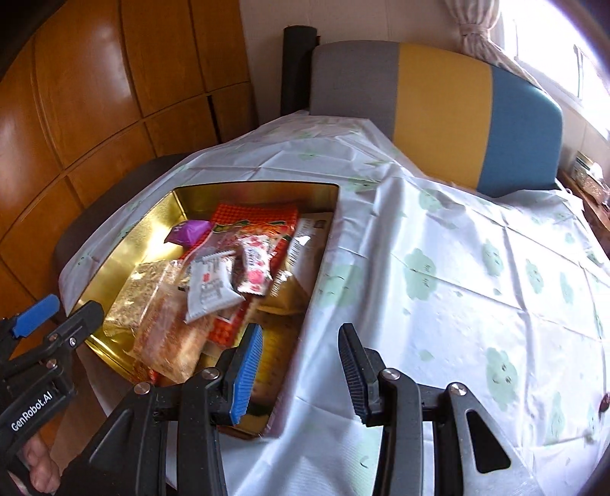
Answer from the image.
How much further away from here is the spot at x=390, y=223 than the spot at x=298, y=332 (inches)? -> Around 3.8 in
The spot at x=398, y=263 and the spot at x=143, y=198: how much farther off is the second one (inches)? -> Around 8.1 in
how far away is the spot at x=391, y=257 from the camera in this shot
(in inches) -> Around 9.4 in
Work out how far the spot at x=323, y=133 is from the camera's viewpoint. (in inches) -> Around 22.9 in
